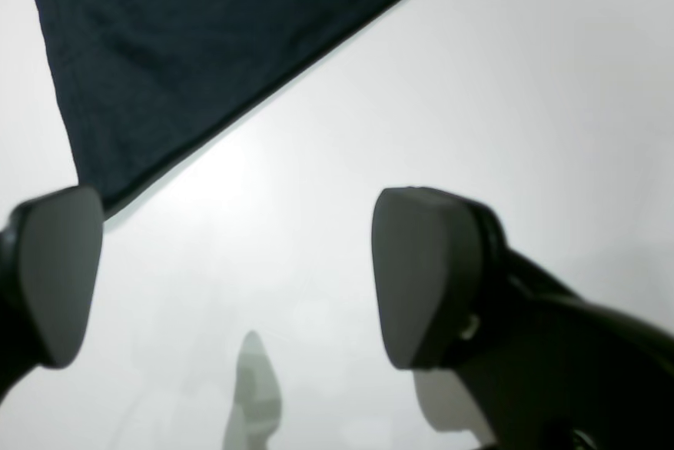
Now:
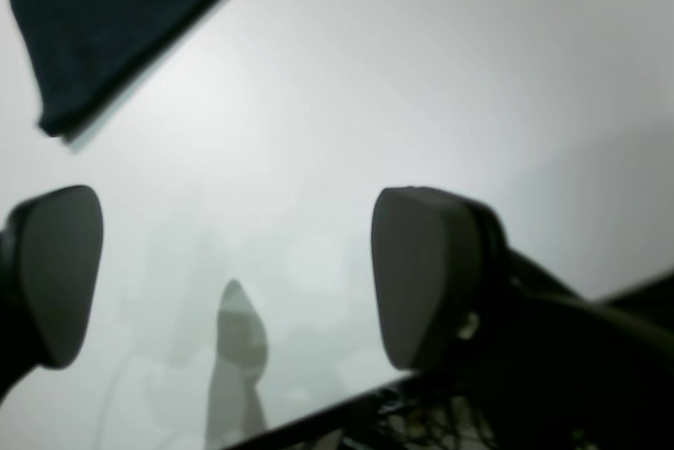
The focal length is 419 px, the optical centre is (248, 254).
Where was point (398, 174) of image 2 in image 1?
hidden
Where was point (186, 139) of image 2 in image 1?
[211, 222]
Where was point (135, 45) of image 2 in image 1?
[170, 141]
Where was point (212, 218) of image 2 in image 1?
[232, 291]
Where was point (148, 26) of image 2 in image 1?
[182, 127]
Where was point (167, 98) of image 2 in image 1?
[195, 186]
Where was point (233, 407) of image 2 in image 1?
out of view
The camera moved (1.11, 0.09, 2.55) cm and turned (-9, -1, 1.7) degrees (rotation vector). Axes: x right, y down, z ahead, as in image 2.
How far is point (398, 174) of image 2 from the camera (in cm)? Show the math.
In image 1: hidden, so can't triangulate
Depth ≈ 14.1 cm
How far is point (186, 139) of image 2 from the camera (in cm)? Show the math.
In image 1: (211, 222)
Lens distortion: small
Corrected for the turn = (211, 222) rotated by (9, 1, -1.7) degrees = (216, 156)
Disparity in x = 216 - 186 = 30 px
Pixels from centre = 216 - 248 = -32 px
Depth = (focal length × move right - pixels from centre × move ahead) / disparity = (419 × 1.11 - (-32) × 2.55) / 30 = (465.09 - (-81.6)) / 30 = 546.69 / 30 = 18.2 cm
